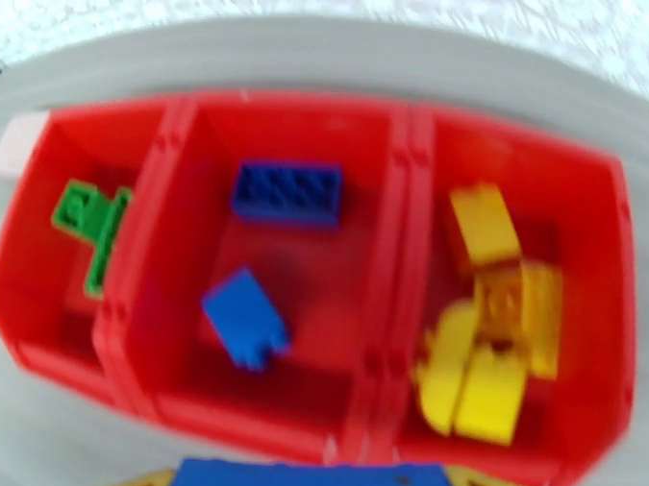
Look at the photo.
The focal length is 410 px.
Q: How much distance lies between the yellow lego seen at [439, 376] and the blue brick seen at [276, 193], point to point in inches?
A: ~5.4 inches
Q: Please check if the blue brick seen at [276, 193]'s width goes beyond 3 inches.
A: No
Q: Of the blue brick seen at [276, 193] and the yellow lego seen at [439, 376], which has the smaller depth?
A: The yellow lego
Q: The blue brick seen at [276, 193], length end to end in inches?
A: ~2.5 inches
